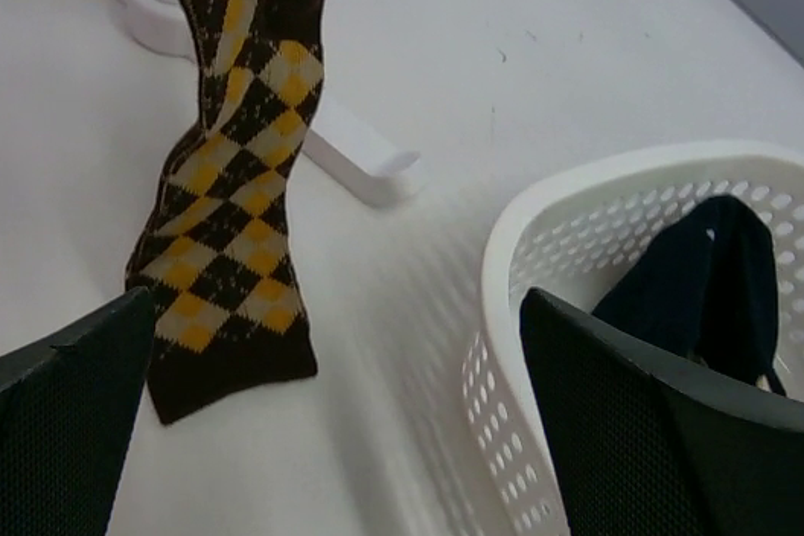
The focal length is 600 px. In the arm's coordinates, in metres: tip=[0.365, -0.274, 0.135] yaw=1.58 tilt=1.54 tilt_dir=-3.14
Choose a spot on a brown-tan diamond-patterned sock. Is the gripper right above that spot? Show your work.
Brown-tan diamond-patterned sock: pixel (212, 256)
Where the gripper would land: (277, 459)
Gap right in the picture ≈ -0.037 m
Gap up in the picture ≈ 0.077 m
Picture right, in the arm's axes = (cos(yaw), sin(yaw)) = (cos(1.58), sin(1.58)) = (-0.009, 1.000)
Picture up, in the arm's axes = (-sin(yaw), cos(yaw)) = (-1.000, -0.009)
Move = gap right × picture right + gap up × picture up = -0.037 × (-0.009, 1.000) + 0.077 × (-1.000, -0.009) = (-0.077, -0.038) m
Goal = tip + move = (0.365, -0.274) + (-0.077, -0.038) = (0.288, -0.312) m
Length of the move = √((-0.077)² + (-0.038)²) = 0.086 m
Lined up (within 0.02 m)? 0.086 ≥ 0.02, so no
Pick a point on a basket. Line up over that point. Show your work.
Basket: pixel (573, 233)
Where the gripper would land: (277, 459)
Gap right in the picture ≈ 0.117 m
Gap up in the picture ≈ 0.085 m
Picture right, in the arm's axes = (cos(yaw), sin(yaw)) = (cos(1.58), sin(1.58)) = (-0.009, 1.000)
Picture up, in the arm's axes = (-sin(yaw), cos(yaw)) = (-1.000, -0.009)
Move = gap right × picture right + gap up × picture up = 0.117 × (-0.009, 1.000) + 0.085 × (-1.000, -0.009) = (-0.086, 0.116) m
Goal = tip + move = (0.365, -0.274) + (-0.086, 0.116) = (0.279, -0.158) m
Length of the move = √((-0.086)² + 0.116²) = 0.144 m
Already lined up (within 0.02 m)? 0.144 ≥ 0.02, so no
